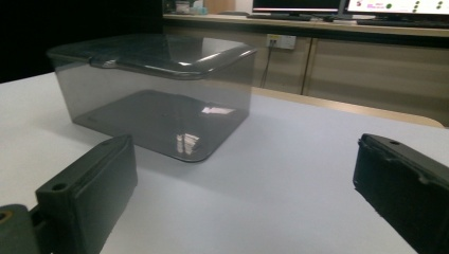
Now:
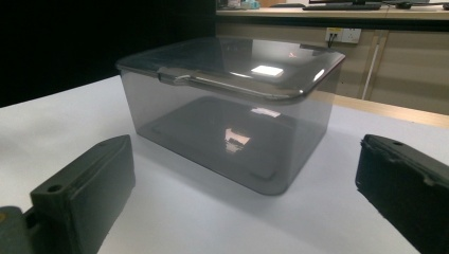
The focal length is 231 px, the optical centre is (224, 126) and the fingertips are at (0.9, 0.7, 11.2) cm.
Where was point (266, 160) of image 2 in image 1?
[186, 132]
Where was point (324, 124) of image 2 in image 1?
[244, 108]
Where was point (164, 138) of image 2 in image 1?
[100, 124]
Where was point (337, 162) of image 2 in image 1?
[254, 137]
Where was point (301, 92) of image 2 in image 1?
[210, 70]
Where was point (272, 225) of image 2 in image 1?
[195, 184]
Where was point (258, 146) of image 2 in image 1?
[182, 123]
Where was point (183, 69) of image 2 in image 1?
[111, 55]
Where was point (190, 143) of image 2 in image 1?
[124, 126]
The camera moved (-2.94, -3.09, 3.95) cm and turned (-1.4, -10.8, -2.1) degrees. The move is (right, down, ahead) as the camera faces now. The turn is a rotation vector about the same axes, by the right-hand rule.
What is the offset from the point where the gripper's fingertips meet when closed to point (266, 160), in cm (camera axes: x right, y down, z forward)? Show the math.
Match in image 1: (186, 132)
Lens distortion: small
Corrected for the turn = (186, 132) rotated by (1.4, 10.8, 2.1) degrees = (230, 126)
Parallax in x = 230 − 266 = -36 px
Pixels from centre = 230 − 224 = 6 px
Depth = (focal length × move right − pixels from centre × move ahead) / parallax = (231 × (-2.94) − 6 × 3.95) / (-36) = (-679.14 − 23.7) / (-36) = -702.84 / (-36) = 19.5 cm
Right of the camera = (x − centre x) × depth / focal length = (266 − 224) × 19.5 / 231 = 3.5 cm
Down from the camera = (y − centre y) × depth / focal length = (160 − 126) × 19.5 / 231 = 2.9 cm
From the fingertips = (right, down, depth) − fingertips = (3.5, 2.9, 19.5) − (0.9, 0.7, 11.2) = (2.6, 2.2, 8.3) cm
If I closed now, would that point be between the fingertips? no
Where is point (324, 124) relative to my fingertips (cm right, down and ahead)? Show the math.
Match in image 1: (244, 108)
Lens distortion: small
Corrected for the turn = (244, 108) rotated by (1.4, 10.8, 2.1) degrees = (290, 103)
Parallax in x = 290 − 324 = -34 px
Pixels from centre = 290 − 224 = 66 px
Depth = (focal length × move right − pixels from centre × move ahead) / parallax = (231 × (-2.94) − 66 × 3.95) / (-34) = (-679.14 − 260.7) / (-34) = -939.84 / (-34) = 27.6 cm
Right of the camera ≈ 12.1 cm
Down from the camera ≈ -0.3 cm
From the fingertips = (right, down, depth) − fingertips = (12.1, -0.3, 27.6) − (0.9, 0.7, 11.2) = (11.2, -1.0, 16.4) cm
If I closed now, would that point be between the fingertips? no
